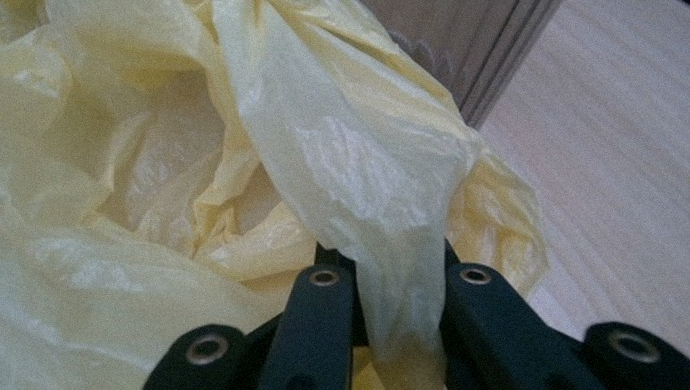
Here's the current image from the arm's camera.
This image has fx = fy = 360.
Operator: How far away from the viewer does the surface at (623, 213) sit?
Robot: 21.1 cm, roughly.
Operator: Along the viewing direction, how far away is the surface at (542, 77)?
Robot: Roughly 28.6 cm.
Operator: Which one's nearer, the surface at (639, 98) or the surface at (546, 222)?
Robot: The surface at (546, 222) is the nearer one.
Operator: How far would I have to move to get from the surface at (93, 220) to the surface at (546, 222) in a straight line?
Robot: They're about 24.5 cm apart.
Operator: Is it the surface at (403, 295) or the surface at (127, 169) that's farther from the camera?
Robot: The surface at (127, 169) is farther.
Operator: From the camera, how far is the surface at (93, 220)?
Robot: Roughly 17.9 cm from the viewpoint.
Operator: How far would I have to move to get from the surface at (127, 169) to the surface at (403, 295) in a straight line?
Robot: Straight line: 17.9 cm.
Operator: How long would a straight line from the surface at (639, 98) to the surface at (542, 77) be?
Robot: I get 7.8 cm.
